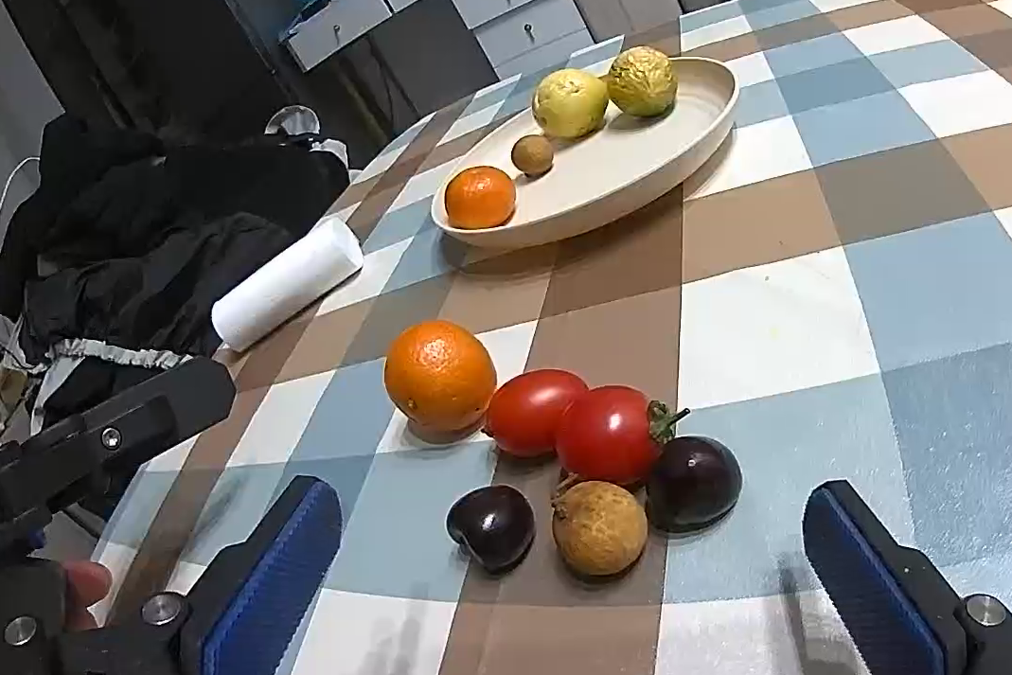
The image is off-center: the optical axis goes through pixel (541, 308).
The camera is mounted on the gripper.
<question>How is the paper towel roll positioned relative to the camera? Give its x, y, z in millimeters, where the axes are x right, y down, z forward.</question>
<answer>(-185, -54, 410)</answer>
